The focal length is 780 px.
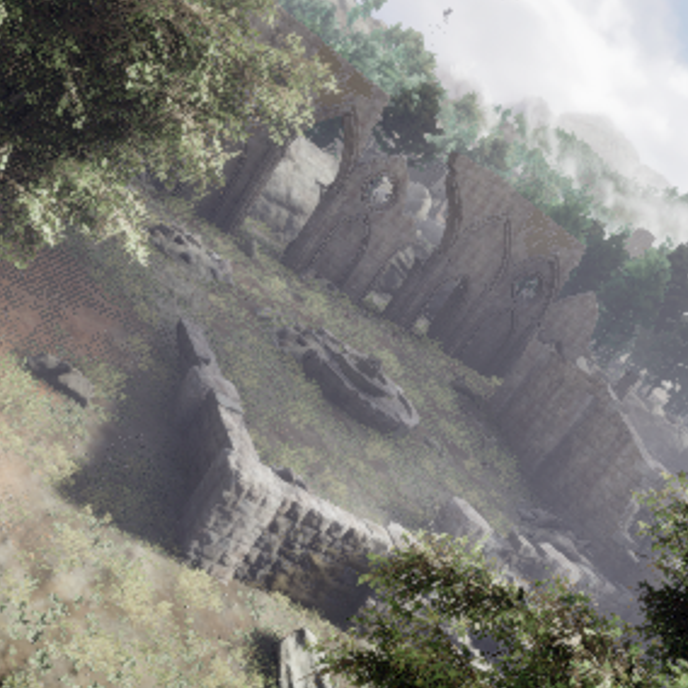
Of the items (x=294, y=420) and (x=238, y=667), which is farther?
(x=294, y=420)

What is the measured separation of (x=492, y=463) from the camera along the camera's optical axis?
118ft

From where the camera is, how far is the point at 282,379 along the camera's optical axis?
28100 mm

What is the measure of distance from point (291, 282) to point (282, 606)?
23051mm

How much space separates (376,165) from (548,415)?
15.4 metres

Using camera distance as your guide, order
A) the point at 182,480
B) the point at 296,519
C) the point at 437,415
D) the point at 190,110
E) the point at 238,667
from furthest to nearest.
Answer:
the point at 437,415 → the point at 182,480 → the point at 296,519 → the point at 238,667 → the point at 190,110

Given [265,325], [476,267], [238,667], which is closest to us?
[238,667]

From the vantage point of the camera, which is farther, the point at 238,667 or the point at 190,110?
the point at 238,667

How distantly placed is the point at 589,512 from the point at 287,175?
1237 inches

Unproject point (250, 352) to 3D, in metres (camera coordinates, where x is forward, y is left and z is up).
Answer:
(28.11, 3.41, -0.42)

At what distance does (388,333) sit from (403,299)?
359 cm

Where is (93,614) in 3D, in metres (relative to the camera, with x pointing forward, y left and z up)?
(13.31, 4.53, -4.89)

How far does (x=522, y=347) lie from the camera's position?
48.7 m

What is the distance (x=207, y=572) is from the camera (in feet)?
54.0

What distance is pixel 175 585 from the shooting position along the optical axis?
15.4m

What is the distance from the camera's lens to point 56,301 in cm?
2158

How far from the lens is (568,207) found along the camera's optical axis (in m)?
68.1

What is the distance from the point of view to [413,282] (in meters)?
45.1

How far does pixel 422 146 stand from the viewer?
65232mm

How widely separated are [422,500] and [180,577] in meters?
13.8

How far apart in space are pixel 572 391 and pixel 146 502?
26.8 meters

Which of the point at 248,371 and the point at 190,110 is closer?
the point at 190,110

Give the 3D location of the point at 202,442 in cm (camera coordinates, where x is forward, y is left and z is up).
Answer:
(1916, 357, -252)
